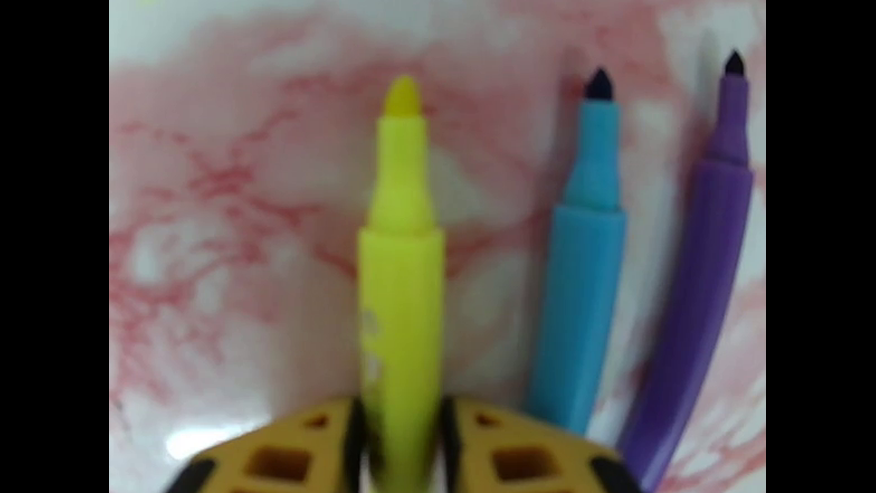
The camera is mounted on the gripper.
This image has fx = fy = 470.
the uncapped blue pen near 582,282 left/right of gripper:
right
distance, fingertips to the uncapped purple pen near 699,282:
0.067 m
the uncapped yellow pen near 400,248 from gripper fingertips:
0.043 m
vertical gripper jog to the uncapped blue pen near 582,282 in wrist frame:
up 0.034 m
